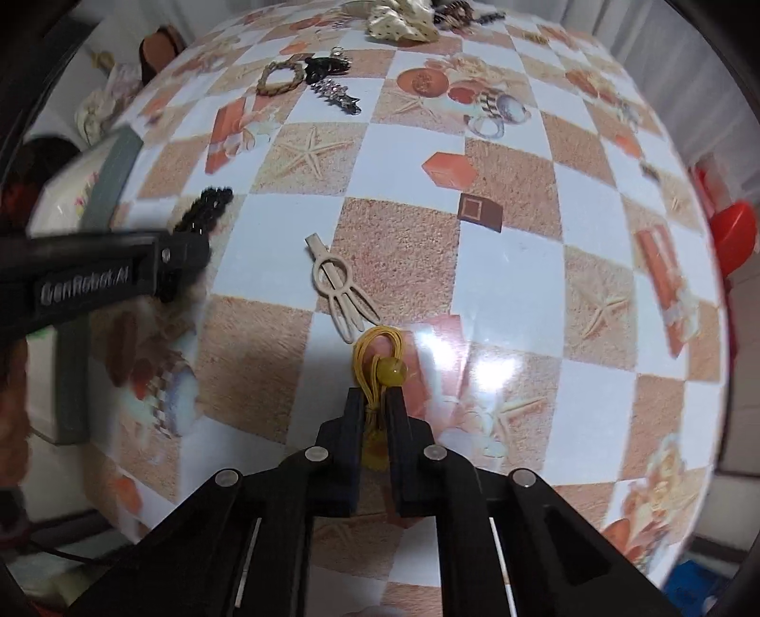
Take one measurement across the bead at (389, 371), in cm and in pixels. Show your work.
Real size: about 1.4 cm
Edge pixels: (376, 371), (407, 371)
Size in pixels = 407 - 376 = 31 px
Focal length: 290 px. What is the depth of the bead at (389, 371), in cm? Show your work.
Depth = focal length * real size / size in pixels = 290 * 1.4 / 31 = 13.1 cm
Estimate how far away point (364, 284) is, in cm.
14.2
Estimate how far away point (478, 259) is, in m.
0.14
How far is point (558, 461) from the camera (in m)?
0.12
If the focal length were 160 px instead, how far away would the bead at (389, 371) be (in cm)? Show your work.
Depth = focal length * real size / size in pixels = 160 * 1.4 / 31 = 7.2 cm
